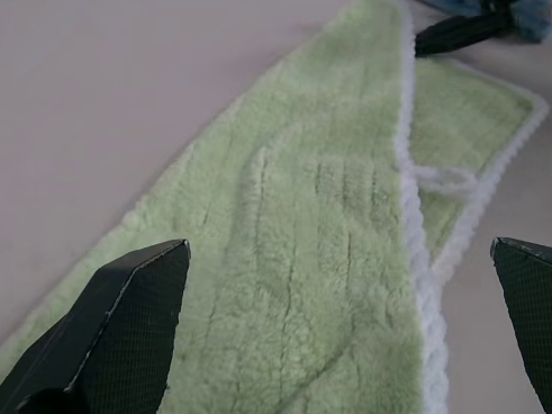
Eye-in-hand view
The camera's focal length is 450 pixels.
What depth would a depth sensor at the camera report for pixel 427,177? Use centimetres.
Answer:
20.0cm
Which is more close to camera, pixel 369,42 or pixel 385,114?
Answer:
Pixel 385,114
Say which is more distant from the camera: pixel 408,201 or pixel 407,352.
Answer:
Pixel 408,201
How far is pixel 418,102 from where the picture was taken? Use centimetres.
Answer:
26.6cm
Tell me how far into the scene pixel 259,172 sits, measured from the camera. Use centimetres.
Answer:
19.9cm
